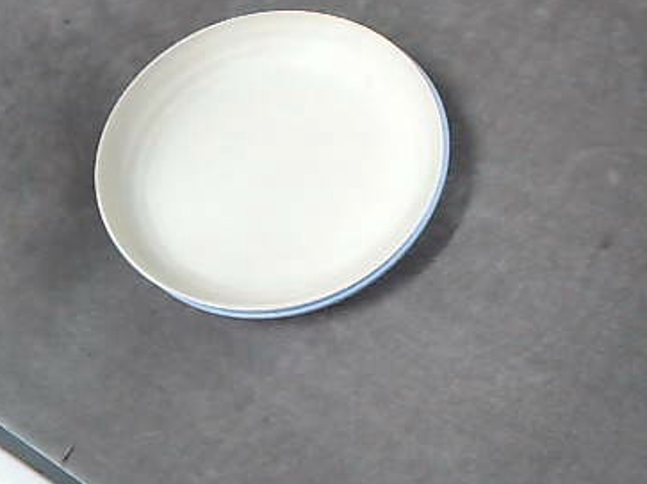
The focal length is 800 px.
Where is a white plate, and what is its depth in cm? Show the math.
Location: (271, 162)
Edge pixels: (154, 280), (390, 43)
Size in the image = √((390 − 154)² + (280 − 43)²) = 334 px
Real size ≈ 19.6 cm
Distance from the camera = focal length × real size / size in the image = 800 × 19.6 / 334 = 46.9 cm
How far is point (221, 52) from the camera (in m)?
0.517
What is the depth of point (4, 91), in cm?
56.7
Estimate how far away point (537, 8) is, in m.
0.496
